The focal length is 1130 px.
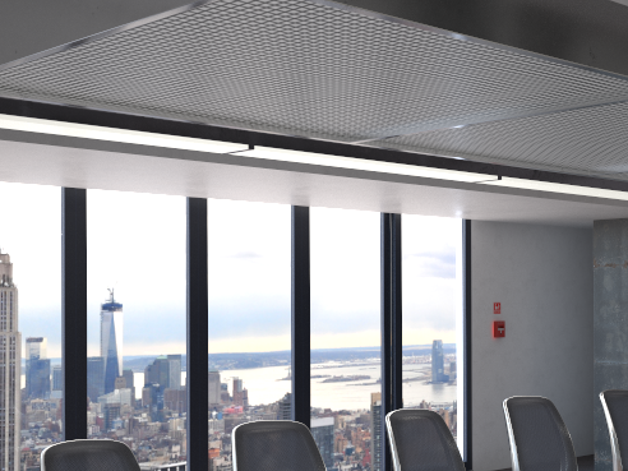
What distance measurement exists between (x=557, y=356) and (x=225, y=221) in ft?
15.7

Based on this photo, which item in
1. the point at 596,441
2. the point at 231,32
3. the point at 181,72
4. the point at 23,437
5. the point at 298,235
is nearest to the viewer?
the point at 231,32

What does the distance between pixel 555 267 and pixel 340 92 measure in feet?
30.9

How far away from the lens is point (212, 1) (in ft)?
7.63

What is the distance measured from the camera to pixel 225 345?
9279 millimetres

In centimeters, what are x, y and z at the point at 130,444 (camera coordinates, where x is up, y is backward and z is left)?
(-161, -858, 141)

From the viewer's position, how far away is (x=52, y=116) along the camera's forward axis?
15.8ft

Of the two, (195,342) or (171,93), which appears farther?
(195,342)

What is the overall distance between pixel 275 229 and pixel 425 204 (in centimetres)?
130

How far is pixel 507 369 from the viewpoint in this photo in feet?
38.6

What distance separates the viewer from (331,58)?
9.67 ft

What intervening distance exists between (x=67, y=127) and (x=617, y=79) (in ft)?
8.18

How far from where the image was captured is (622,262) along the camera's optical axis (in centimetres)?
1117

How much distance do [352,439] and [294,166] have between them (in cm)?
383

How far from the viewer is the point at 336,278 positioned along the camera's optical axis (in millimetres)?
10217

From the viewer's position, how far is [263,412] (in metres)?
9.54

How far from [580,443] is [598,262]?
7.96 feet

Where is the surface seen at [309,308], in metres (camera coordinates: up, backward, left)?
(-0.64, -9.95, 0.04)

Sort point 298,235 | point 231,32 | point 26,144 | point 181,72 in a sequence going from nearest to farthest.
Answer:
point 231,32
point 181,72
point 26,144
point 298,235

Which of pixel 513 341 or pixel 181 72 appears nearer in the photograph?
pixel 181 72

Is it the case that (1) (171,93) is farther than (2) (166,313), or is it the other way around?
(2) (166,313)

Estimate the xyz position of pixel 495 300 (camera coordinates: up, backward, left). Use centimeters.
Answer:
(-67, -1168, -187)

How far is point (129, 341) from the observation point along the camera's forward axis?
863 centimetres
